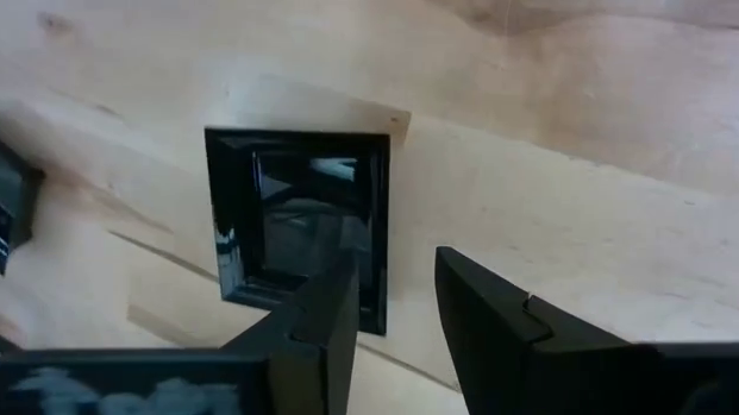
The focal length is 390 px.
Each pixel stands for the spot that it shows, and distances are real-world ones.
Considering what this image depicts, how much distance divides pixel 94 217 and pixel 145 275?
1.47 inches

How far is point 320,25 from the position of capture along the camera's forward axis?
0.12 m

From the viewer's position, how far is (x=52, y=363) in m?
0.03

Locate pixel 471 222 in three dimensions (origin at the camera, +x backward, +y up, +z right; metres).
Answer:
(-0.119, -0.005, 0.031)

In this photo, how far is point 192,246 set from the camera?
16.3 centimetres

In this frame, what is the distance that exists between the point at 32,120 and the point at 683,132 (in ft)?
0.82

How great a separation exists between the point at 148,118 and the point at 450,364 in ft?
0.49

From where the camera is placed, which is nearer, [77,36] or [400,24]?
[400,24]

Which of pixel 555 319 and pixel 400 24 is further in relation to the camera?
pixel 400 24

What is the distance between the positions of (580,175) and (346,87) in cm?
7.3

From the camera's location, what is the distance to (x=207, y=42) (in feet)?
0.44

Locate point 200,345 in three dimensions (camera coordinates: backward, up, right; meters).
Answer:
(-0.176, -0.063, -0.077)

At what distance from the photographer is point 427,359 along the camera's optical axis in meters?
0.14

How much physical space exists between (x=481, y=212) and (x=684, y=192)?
0.167 feet

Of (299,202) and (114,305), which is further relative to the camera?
(114,305)

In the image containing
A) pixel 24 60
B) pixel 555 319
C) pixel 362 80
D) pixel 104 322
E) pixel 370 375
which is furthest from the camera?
pixel 104 322

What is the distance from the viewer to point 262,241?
0.457 feet

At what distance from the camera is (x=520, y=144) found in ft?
0.36

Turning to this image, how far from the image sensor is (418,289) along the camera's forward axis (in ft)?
0.43

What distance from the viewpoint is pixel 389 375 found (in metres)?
0.14

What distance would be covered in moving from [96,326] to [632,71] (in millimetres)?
253

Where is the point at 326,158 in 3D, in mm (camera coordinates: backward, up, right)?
(-118, 15, -13)

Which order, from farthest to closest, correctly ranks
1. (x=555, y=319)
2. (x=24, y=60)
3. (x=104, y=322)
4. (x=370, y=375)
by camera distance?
(x=104, y=322), (x=24, y=60), (x=370, y=375), (x=555, y=319)
